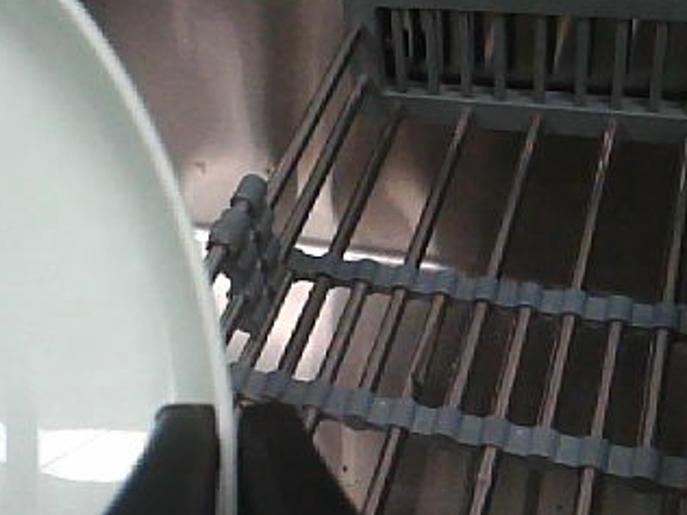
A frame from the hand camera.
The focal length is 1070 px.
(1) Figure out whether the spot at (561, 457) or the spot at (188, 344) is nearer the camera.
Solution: the spot at (188, 344)
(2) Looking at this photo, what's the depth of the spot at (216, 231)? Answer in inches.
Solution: about 15.9 inches
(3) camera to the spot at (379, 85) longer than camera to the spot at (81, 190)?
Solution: yes
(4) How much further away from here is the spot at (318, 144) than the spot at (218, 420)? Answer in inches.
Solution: about 15.2 inches
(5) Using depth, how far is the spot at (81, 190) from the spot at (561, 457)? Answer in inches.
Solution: about 10.1 inches
